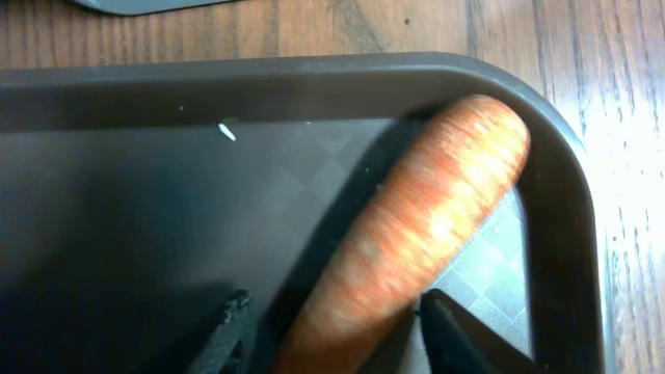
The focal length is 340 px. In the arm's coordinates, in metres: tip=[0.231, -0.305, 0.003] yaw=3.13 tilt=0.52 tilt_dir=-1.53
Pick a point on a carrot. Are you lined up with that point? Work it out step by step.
Carrot: pixel (451, 178)
Going straight down, the gripper lands at: (331, 306)
Error right in the picture ≈ 0.030 m
Error up in the picture ≈ 0.035 m
Picture right, in the arm's axes = (cos(yaw), sin(yaw)) = (cos(3.13), sin(3.13)) = (-1.000, 0.012)
Picture up, in the arm's axes = (-sin(yaw), cos(yaw)) = (-0.012, -1.000)
Move = error right * picture right + error up * picture up = 0.030 * (-1.000, 0.012) + 0.035 * (-0.012, -1.000) = (-0.030, -0.035) m
Goal = tip + move = (0.231, -0.305) + (-0.030, -0.035) = (0.201, -0.340) m
Distance to move = sqrt((-0.030)^2 + (-0.035)^2) = 0.046 m
Lined up (within 0.02 m)? 0.046 >= 0.02, so no
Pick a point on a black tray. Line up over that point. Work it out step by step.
Black tray: pixel (160, 214)
Going straight down, the gripper lands at: (331, 306)
Error right in the picture ≈ -0.054 m
Error up in the picture ≈ 0.026 m
Picture right, in the arm's axes = (cos(yaw), sin(yaw)) = (cos(3.13), sin(3.13)) = (-1.000, 0.012)
Picture up, in the arm's axes = (-sin(yaw), cos(yaw)) = (-0.012, -1.000)
Move = error right * picture right + error up * picture up = -0.054 * (-1.000, 0.012) + 0.026 * (-0.012, -1.000) = (0.054, -0.027) m
Goal = tip + move = (0.231, -0.305) + (0.054, -0.027) = (0.285, -0.332) m
Distance to move = sqrt(0.054^2 + (-0.027)^2) = 0.060 m
Lined up before moving (within 0.02 m)? 0.060 >= 0.02, so no
